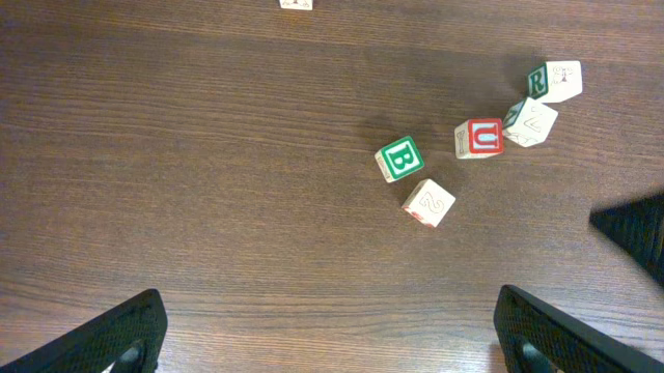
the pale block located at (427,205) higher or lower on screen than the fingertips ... Higher.
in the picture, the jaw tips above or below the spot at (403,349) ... Above.
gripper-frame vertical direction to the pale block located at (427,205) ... Down.
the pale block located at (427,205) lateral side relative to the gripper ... Right.
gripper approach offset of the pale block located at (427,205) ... 181 mm.
